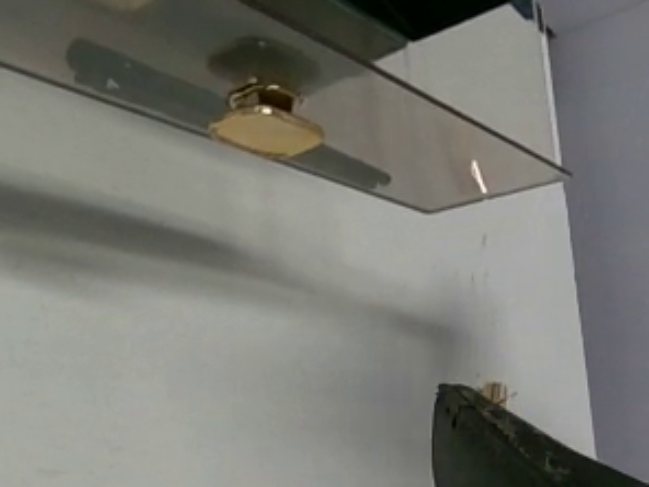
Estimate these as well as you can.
The camera sees the spot at (86,479) at a depth of 337 millimetres.
The spot at (86,479) and the spot at (73,251) sit about 96 millimetres from each other.
The camera sees the spot at (115,395) at a depth of 359 millimetres.
